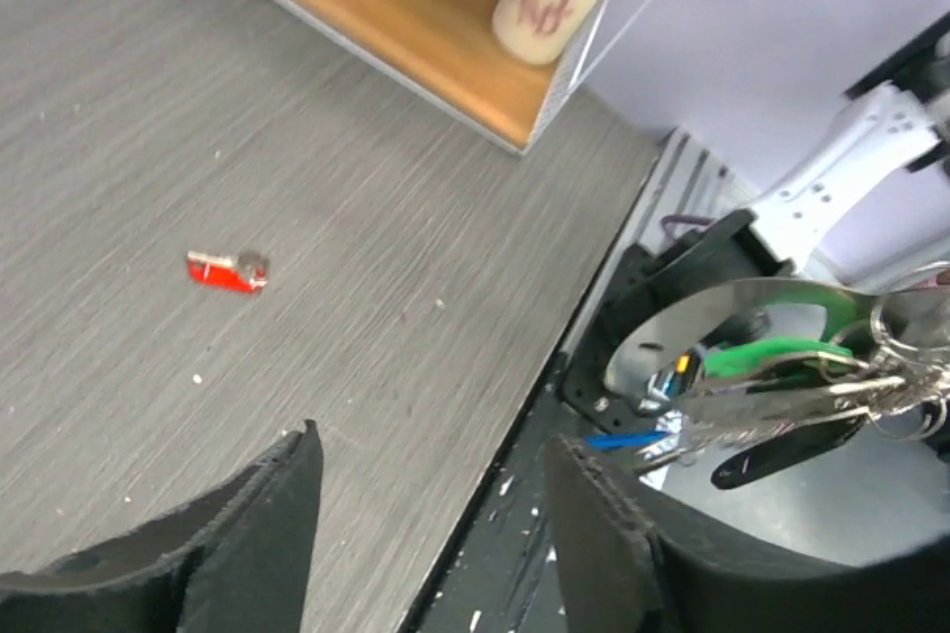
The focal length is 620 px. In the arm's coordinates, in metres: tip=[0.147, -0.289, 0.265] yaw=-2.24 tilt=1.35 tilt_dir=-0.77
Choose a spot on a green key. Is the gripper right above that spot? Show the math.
Green key: pixel (767, 352)
Where the gripper would land: (270, 577)
Gap right in the picture ≈ 0.260 m
Gap up in the picture ≈ 0.126 m
Picture right, in the arm's axes = (cos(yaw), sin(yaw)) = (cos(-2.24), sin(-2.24)) = (-0.620, -0.784)
Picture up, in the arm's axes = (-sin(yaw), cos(yaw)) = (0.784, -0.620)
Move = gap right × picture right + gap up × picture up = 0.260 × (-0.620, -0.784) + 0.126 × (0.784, -0.620) = (-0.062, -0.282) m
New position = tip + move = (0.147, -0.289) + (-0.062, -0.282) = (0.085, -0.571) m
Distance to move = √((-0.062)² + (-0.282)²) = 0.289 m
Lined up (within 0.02 m)? 0.289 ≥ 0.02, so no
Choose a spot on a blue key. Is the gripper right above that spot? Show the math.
Blue key: pixel (628, 441)
Where the gripper would land: (270, 577)
Gap right in the picture ≈ 0.267 m
Gap up in the picture ≈ 0.117 m
Picture right, in the arm's axes = (cos(yaw), sin(yaw)) = (cos(-2.24), sin(-2.24)) = (-0.620, -0.784)
Picture up, in the arm's axes = (-sin(yaw), cos(yaw)) = (0.784, -0.620)
Move = gap right × picture right + gap up × picture up = 0.267 × (-0.620, -0.784) + 0.117 × (0.784, -0.620) = (-0.074, -0.282) m
New position = tip + move = (0.147, -0.289) + (-0.074, -0.282) = (0.073, -0.571) m
Distance to move = √((-0.074)² + (-0.282)²) = 0.292 m
Lined up (within 0.02 m)? 0.292 ≥ 0.02, so no
